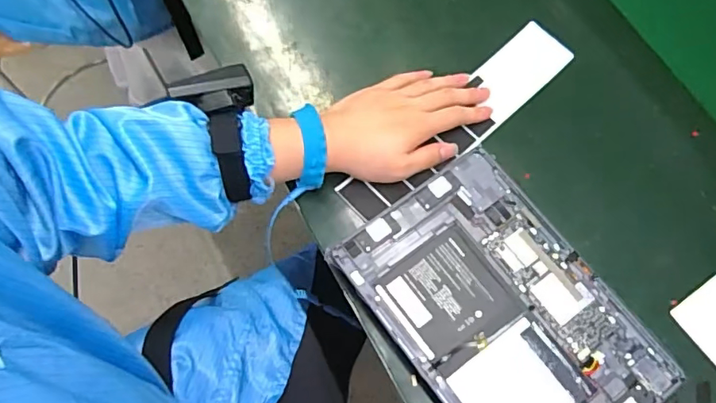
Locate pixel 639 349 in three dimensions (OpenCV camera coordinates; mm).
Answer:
(227, 119, 396)

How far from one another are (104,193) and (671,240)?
1.551 ft

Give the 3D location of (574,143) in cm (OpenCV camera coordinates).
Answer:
(20.4, -5.3, 48.4)

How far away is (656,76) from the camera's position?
1.697 ft

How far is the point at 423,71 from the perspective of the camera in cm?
51.3

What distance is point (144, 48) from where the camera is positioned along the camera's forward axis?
1.057m

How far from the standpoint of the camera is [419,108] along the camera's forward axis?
1.566 ft

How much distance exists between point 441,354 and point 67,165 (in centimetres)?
30.5

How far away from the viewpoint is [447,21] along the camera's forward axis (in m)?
0.551

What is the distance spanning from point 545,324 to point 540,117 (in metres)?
0.202

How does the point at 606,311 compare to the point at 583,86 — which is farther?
the point at 583,86

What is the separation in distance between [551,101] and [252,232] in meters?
0.866

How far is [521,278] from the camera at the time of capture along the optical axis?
42.4cm

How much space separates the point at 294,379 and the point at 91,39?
67.5 cm

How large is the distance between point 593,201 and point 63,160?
431 millimetres

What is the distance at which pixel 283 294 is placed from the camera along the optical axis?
0.633 metres

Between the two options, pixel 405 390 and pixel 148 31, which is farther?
pixel 148 31

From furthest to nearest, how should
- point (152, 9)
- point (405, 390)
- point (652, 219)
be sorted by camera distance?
point (152, 9) > point (652, 219) > point (405, 390)

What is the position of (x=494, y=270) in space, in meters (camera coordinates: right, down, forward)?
(0.116, 0.059, 0.427)

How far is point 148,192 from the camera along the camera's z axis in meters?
0.388

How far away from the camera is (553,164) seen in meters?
0.478

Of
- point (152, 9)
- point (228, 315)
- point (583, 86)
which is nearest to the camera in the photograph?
point (583, 86)
